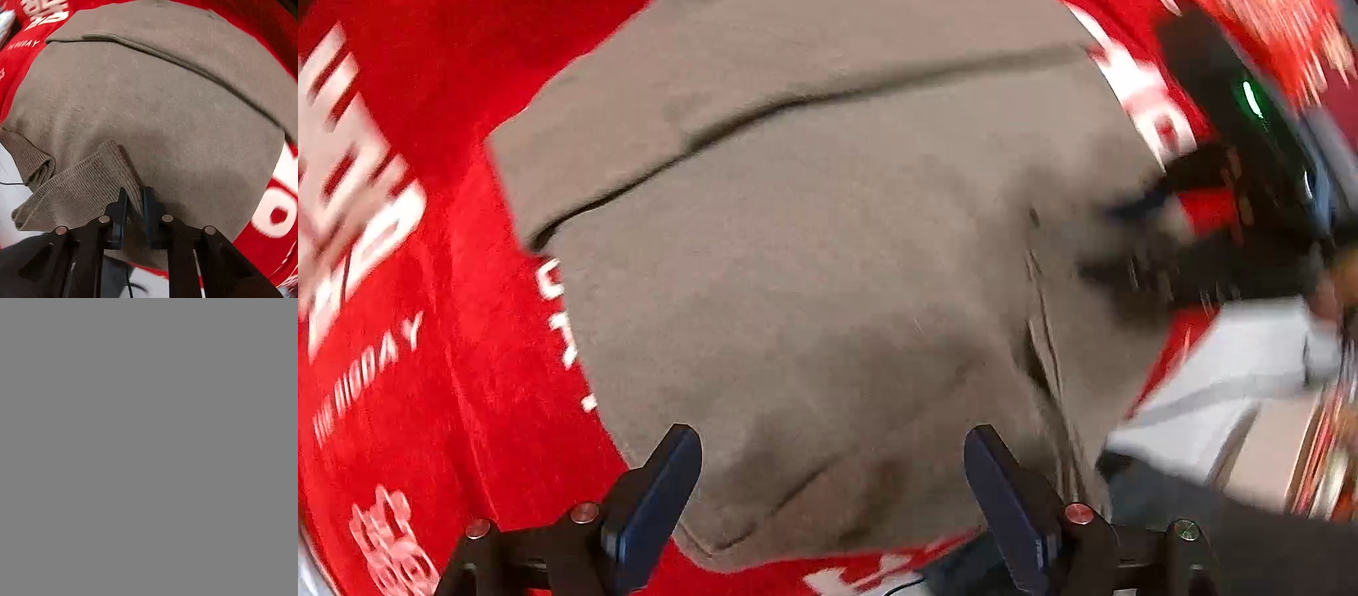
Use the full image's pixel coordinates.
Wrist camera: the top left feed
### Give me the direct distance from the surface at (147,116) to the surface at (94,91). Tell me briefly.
They're about 6.4 cm apart.

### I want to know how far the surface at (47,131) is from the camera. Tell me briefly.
It's about 13.9 cm away.

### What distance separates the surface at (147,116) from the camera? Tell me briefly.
Depth: 12.7 cm.

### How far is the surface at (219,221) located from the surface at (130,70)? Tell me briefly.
Looks like 17.9 cm.

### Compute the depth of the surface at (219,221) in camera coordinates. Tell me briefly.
I'd estimate 11.4 cm.

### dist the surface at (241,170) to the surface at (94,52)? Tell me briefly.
Somewhere around 21.2 cm.

